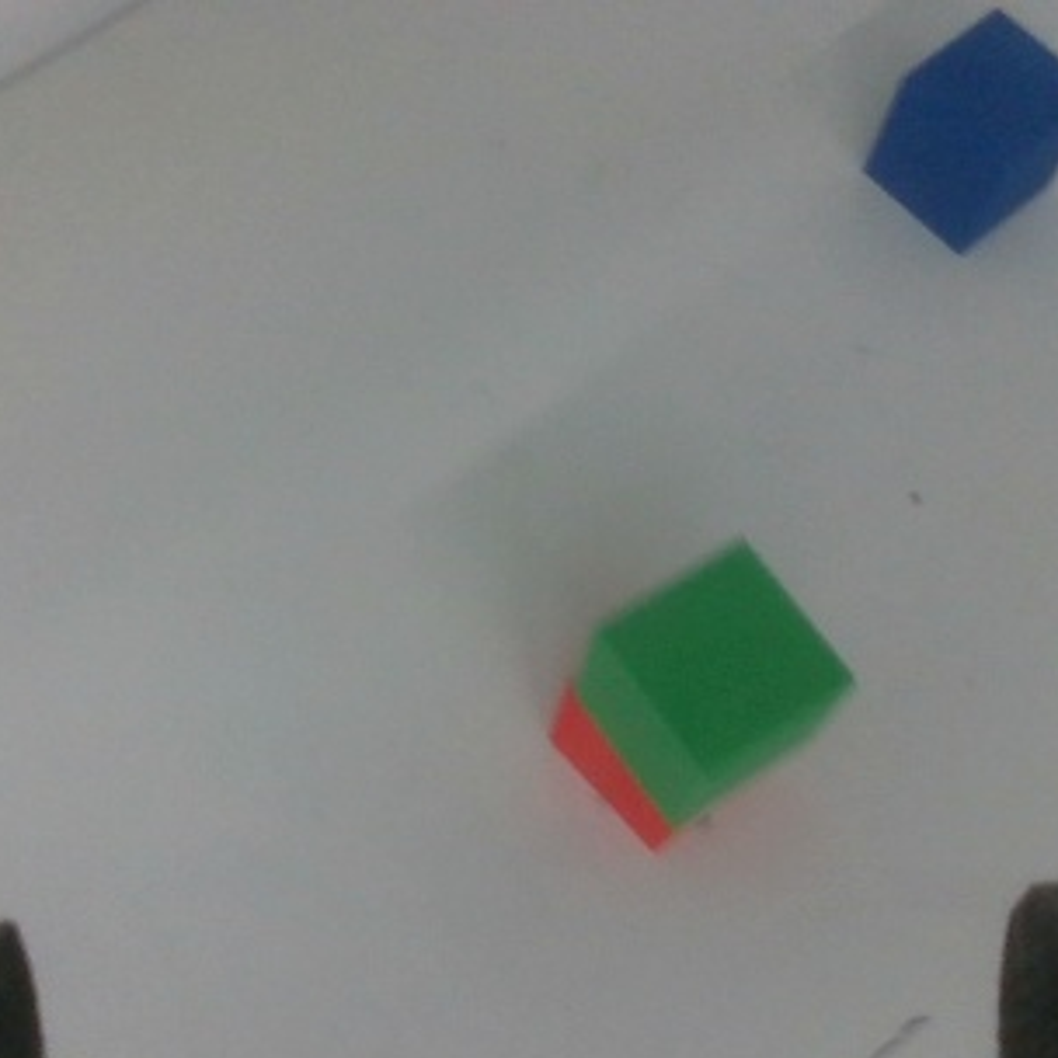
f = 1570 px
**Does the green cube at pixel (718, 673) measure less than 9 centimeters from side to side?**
Yes

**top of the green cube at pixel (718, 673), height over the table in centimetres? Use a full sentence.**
Measured up from the table, the highest point of the green cube at pixel (718, 673) is at 10.7 centimeters.

